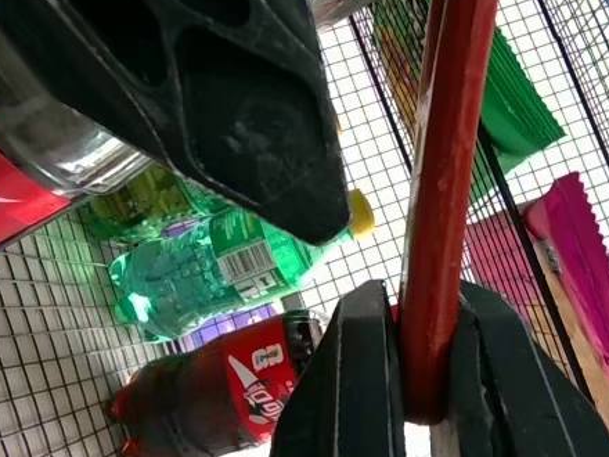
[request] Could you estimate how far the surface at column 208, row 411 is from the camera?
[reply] 0.261 meters or so.
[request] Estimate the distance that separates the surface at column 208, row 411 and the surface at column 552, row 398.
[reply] Looks like 0.221 meters.
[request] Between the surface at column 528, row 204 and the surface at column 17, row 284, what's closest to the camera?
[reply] That's the surface at column 528, row 204.
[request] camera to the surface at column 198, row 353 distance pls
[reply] The camera is 0.282 meters from the surface at column 198, row 353.
